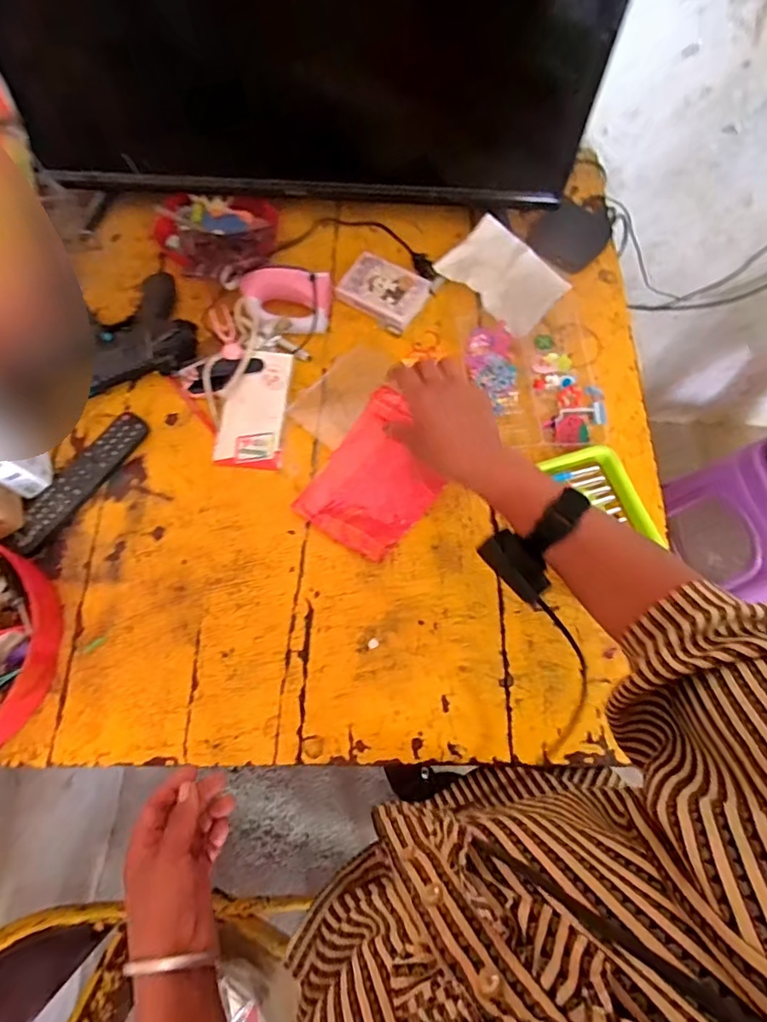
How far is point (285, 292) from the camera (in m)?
0.670
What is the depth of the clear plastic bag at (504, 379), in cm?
67.9
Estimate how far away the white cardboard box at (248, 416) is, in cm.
65.8
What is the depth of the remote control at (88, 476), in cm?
62.9
